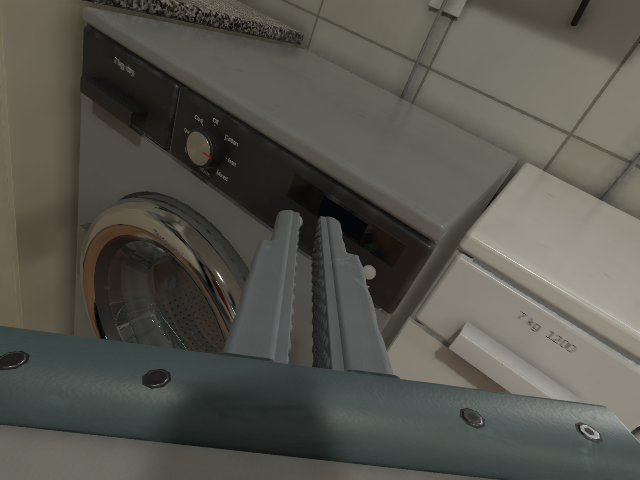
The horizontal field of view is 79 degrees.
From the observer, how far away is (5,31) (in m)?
0.530

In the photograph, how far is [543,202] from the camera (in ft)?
1.904

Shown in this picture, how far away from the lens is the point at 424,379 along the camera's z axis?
0.455m

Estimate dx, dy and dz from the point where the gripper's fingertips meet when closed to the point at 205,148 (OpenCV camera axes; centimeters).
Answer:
(-13.3, -11.0, 26.7)

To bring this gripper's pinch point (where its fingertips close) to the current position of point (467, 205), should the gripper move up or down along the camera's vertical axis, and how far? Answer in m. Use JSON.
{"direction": "up", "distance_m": 0.037}

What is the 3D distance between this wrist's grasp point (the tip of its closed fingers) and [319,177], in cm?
22.7

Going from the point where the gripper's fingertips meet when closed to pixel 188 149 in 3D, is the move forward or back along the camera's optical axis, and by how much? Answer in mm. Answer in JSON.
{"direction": "forward", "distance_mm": 284}

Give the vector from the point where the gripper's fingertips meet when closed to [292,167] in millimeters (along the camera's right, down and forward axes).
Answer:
(-24, -79, 231)

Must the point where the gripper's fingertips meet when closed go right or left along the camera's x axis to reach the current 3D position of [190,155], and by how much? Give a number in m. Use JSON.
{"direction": "left", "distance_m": 0.158}

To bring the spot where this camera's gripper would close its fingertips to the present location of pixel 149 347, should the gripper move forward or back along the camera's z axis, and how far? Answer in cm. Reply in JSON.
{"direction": "back", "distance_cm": 13.3}

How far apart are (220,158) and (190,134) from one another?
47 millimetres

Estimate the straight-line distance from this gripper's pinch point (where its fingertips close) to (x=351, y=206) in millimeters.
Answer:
211

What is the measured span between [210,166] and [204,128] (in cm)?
4.6

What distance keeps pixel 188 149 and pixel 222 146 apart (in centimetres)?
4.7

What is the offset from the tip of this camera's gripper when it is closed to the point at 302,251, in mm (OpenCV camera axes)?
(-14, 17, 267)

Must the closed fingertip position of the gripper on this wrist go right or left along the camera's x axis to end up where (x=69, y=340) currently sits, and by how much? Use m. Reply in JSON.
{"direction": "left", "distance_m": 0.039}

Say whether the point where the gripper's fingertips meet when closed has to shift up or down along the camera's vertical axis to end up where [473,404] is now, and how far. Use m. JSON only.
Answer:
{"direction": "down", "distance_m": 0.036}

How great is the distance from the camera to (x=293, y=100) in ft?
1.785

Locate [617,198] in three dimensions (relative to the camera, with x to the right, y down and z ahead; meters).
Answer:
(0.592, -0.083, 0.769)

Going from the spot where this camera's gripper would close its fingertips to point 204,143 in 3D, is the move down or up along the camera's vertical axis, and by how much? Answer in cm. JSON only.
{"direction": "up", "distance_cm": 11.5}
